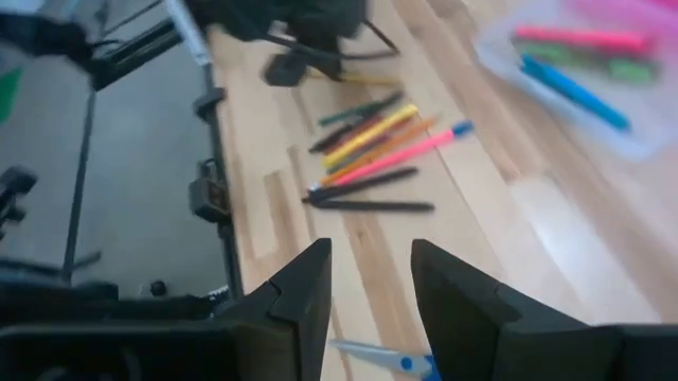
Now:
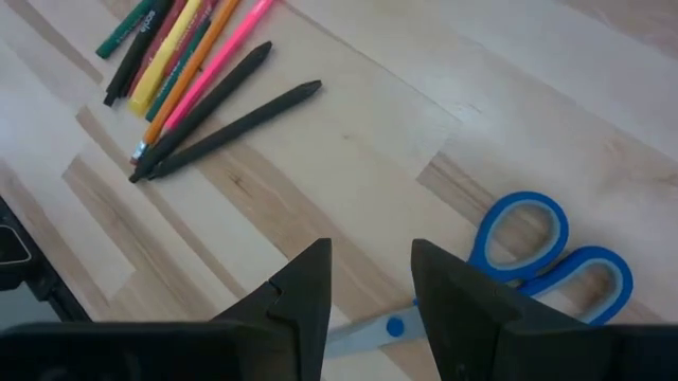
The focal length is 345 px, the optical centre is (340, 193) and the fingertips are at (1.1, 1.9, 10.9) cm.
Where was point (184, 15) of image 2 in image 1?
[377, 128]
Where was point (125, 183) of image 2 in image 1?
[296, 199]
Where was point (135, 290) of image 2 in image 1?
[271, 259]
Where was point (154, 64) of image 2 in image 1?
[346, 144]
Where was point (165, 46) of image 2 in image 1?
[357, 138]
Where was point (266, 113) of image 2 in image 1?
[395, 206]
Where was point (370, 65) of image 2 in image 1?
[467, 212]
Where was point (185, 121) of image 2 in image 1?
[347, 185]
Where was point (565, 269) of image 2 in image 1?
out of view
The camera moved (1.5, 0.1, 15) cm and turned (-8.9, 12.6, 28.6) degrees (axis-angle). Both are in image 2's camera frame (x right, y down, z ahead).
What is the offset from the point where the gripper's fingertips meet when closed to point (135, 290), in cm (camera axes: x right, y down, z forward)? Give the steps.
Match in image 1: (271, 259)
Lens distortion: small
With the camera's turn undone = (271, 259) rotated by (8.9, -12.6, -28.6) degrees = (223, 254)
Parallax in x = 223 - 135 = 88 px
Pixels from centre = 223 - 340 = -117 px
Depth = (focal length × move right - pixels from centre × move ahead) / parallax = (345 × 1.5 - (-117) × 15) / 88 = (517.5 - (-1755)) / 88 = 2272.5 / 88 = 25.8 cm
Right of the camera ≈ -15.5 cm
Down from the camera ≈ 7.4 cm
From the fingertips = (right, down, depth) - fingertips = (-15.5, 7.4, 25.8) - (1.1, 1.9, 10.9) = (-16.6, 5.5, 14.9) cm
Between the fingers? no
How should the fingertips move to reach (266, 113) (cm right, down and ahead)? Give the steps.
Match in image 1: (395, 206)
Lens distortion: small
With the camera's turn undone = (395, 206) rotated by (8.9, -12.6, -28.6) degrees = (308, 145)
Parallax in x = 308 - 266 = 42 px
Pixels from centre = 308 - 340 = -32 px
Depth = (focal length × move right - pixels from centre × move ahead) / parallax = (345 × 1.5 - (-32) × 15) / 42 = (517.5 - (-480)) / 42 = 997.5 / 42 = 23.8 cm
Right of the camera = (x - centre x) × depth / focal length = (266 - 340) × 23.8 / 345 = -5.1 cm
Down from the camera = (y - centre y) × depth / focal length = (113 - 193) × 23.8 / 345 = -5.5 cm
From the fingertips = (right, down, depth) - fingertips = (-5.1, -5.5, 23.8) - (1.1, 1.9, 10.9) = (-6.2, -7.4, 12.9) cm
Between the fingers? no
